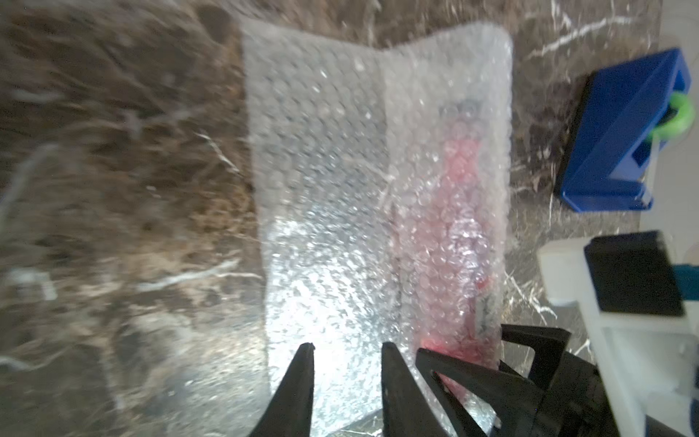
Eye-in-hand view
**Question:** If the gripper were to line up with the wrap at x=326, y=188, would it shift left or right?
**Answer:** left

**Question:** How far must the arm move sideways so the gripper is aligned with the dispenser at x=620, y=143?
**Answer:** 11in right

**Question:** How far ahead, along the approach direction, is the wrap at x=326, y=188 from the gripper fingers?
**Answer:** 4in

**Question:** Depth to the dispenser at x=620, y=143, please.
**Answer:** 10in

